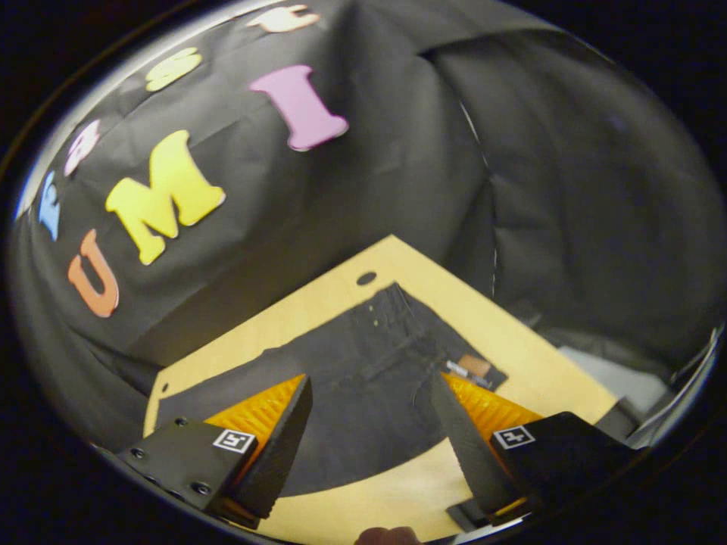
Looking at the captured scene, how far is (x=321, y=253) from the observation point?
666 mm

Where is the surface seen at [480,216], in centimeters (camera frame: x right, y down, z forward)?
(37.2, -20.7, 69.3)

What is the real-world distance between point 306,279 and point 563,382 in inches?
25.80

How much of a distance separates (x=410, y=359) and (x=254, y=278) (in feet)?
1.617

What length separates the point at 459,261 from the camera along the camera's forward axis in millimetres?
761

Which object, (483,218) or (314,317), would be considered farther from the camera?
(483,218)

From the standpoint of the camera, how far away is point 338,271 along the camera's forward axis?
68.3 centimetres

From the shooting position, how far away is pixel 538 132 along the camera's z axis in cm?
40.3

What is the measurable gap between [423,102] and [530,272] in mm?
729

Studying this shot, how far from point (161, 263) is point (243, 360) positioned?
398 mm

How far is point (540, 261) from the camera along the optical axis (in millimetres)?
671

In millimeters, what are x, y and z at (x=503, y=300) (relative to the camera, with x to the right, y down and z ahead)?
(593, 130, 899)

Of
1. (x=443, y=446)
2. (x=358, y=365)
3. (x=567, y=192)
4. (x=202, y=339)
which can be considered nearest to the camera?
(x=443, y=446)

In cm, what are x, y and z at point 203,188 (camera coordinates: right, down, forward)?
(-40.4, -24.4, 48.2)

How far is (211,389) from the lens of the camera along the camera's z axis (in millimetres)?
442

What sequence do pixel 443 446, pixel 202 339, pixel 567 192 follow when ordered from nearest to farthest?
pixel 443 446 < pixel 567 192 < pixel 202 339

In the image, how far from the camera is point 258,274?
0.629 metres

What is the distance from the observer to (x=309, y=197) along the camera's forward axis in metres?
0.582

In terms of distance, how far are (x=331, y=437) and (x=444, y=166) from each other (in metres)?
0.751

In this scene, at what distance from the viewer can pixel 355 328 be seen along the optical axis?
44.0cm

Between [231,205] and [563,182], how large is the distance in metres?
0.874

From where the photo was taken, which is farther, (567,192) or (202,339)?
(202,339)
